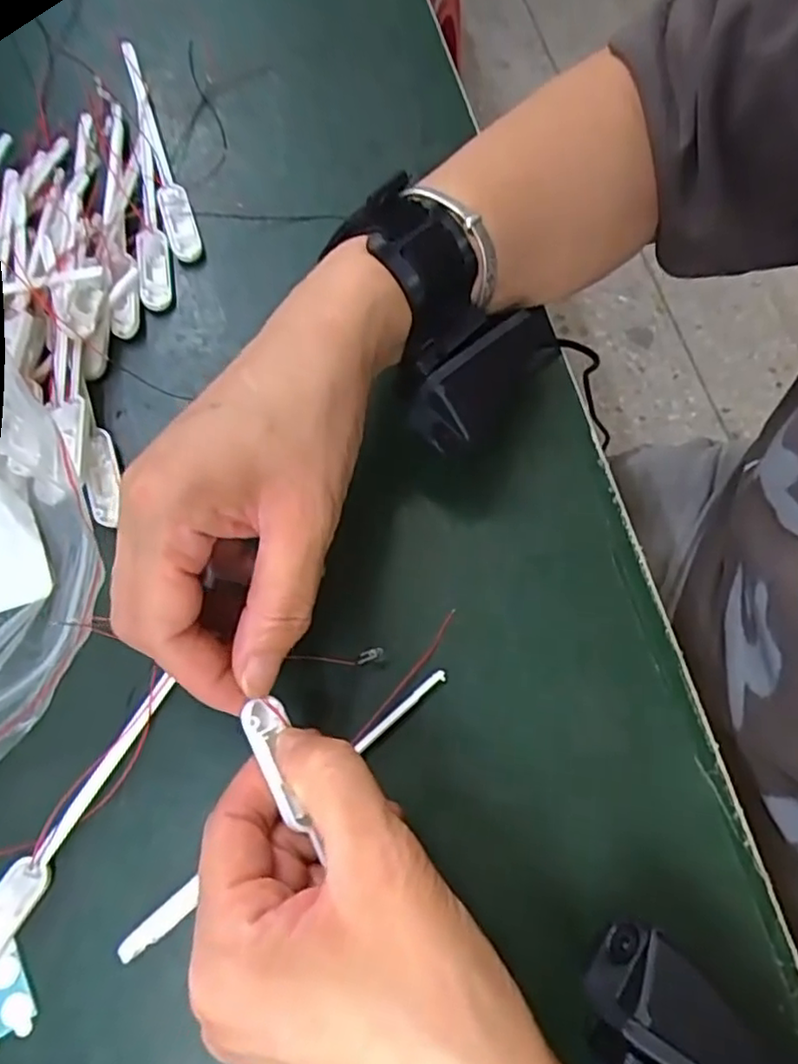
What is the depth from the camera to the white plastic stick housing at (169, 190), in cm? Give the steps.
Edge pixels: (122, 41), (192, 264)
True size across the view ≈ 12.3 cm
Apparent size = √((192 − 122)² + (264 − 41)²) = 234 px
Focal length ≈ 670 px
Depth = focal length × true size ÷ apparent size = 670 × 12.3 ÷ 234 = 35.2 cm
